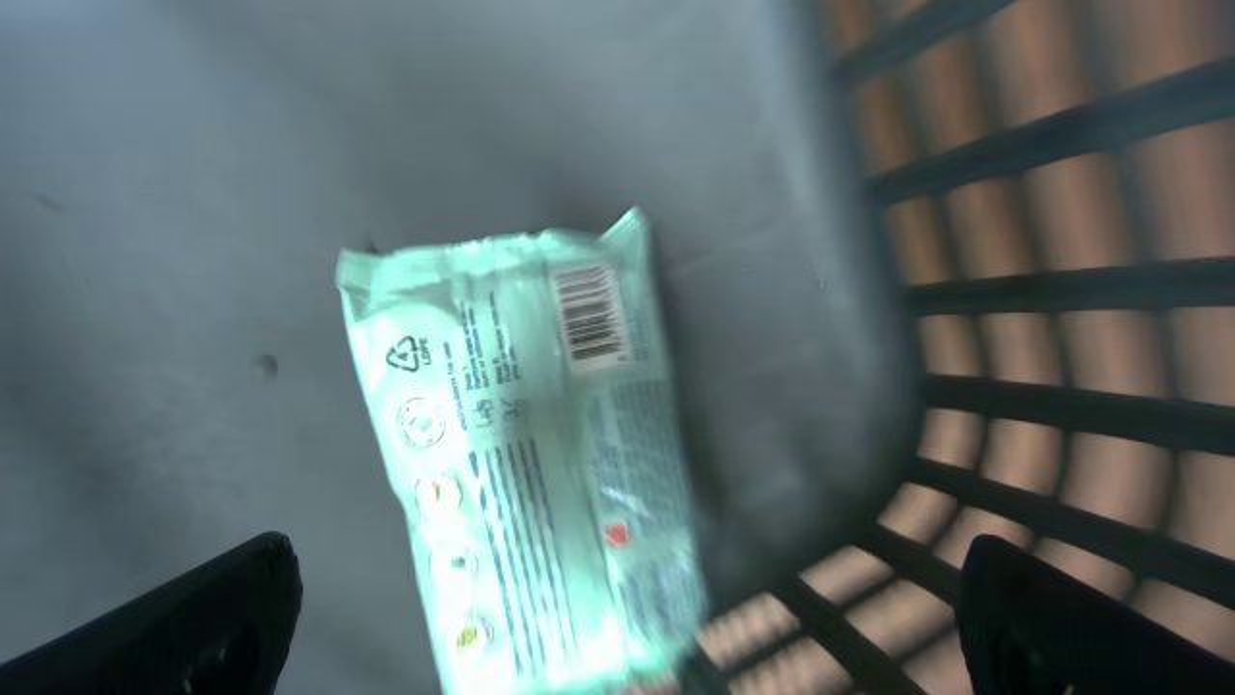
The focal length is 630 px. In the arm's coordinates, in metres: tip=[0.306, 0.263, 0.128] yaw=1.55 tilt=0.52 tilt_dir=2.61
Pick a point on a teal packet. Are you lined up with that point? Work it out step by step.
Teal packet: at (508, 336)
Going straight down, the gripper lands at: (540, 474)
Gap right in the image ≈ -0.009 m
Gap up in the image ≈ 0.036 m
Image right, in the arm's axes = (cos(yaw), sin(yaw)) = (cos(1.55), sin(1.55)) = (0.021, 1.000)
Image up, in the arm's axes = (-sin(yaw), cos(yaw)) = (-1.000, 0.021)
Move = gap right × image right + gap up × image up = -0.009 × (0.021, 1.000) + 0.036 × (-1.000, 0.021) = (-0.036, -0.008) m
Target = tip + move = (0.306, 0.263) + (-0.036, -0.008) = (0.270, 0.255) m
Length of the move = √((-0.036)² + (-0.008)²) = 0.037 m
Lined up (within 0.02 m)? 0.037 ≥ 0.02, so no
